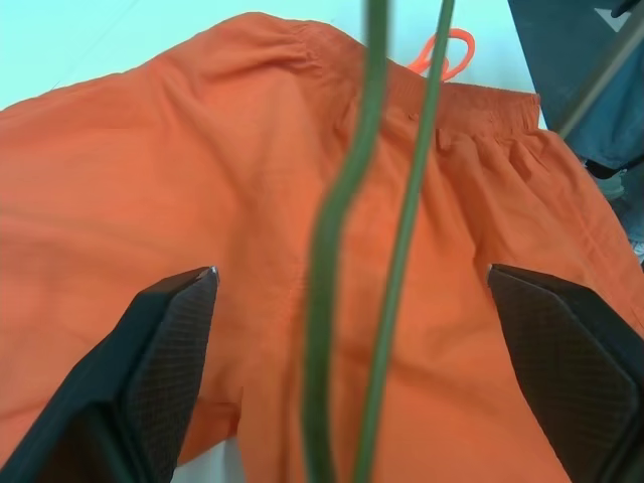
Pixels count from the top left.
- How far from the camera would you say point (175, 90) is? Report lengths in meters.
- It's 0.253 m away.
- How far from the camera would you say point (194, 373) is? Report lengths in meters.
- It's 0.085 m away.
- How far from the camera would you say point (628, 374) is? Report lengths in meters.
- It's 0.059 m away.
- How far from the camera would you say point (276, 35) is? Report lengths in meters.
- It's 0.282 m away.
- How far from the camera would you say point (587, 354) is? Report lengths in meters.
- It's 0.066 m away.
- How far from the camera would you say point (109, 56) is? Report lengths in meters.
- It's 0.313 m away.
